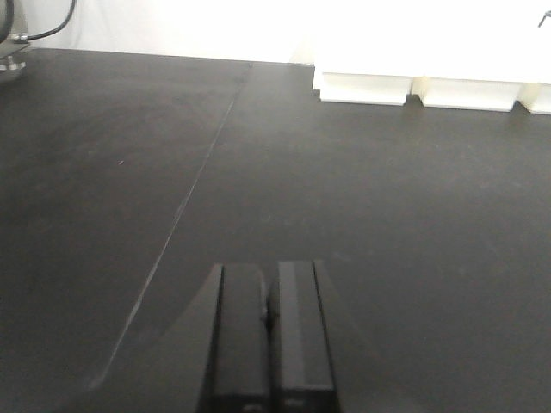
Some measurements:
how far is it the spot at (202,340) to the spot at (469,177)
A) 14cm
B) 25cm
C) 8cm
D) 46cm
D
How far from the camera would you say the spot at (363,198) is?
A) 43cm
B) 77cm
A
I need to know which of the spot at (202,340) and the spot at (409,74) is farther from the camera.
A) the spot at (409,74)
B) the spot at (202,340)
A
